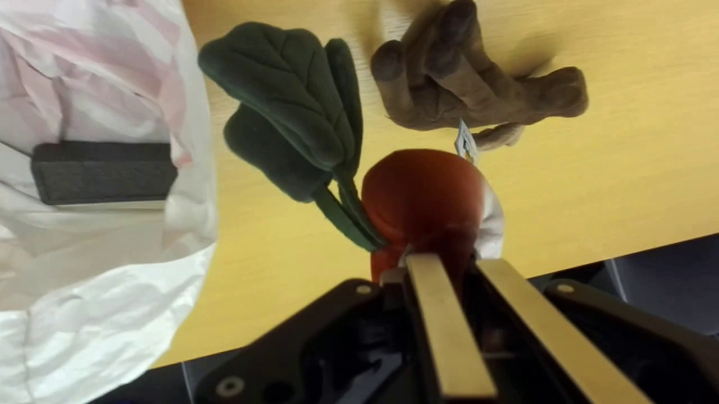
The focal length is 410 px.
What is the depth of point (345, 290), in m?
0.115
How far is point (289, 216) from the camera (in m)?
0.550
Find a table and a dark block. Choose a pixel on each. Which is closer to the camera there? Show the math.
Table: at (606, 163), depth ≈ 62.3 cm
Dark block: at (106, 174), depth ≈ 38.4 cm
Depths: 38.4 < 62.3
Closer: dark block
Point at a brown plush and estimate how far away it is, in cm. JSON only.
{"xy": [472, 101], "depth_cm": 37.0}
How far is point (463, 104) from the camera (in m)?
0.378
